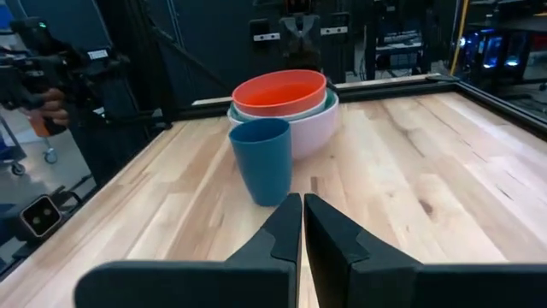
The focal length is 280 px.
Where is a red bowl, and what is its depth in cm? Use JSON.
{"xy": [279, 93], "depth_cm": 50.3}
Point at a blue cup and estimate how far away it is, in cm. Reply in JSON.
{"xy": [262, 162], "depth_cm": 32.8}
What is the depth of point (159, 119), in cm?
74.8
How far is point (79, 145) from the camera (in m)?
2.183
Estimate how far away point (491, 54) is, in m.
3.218
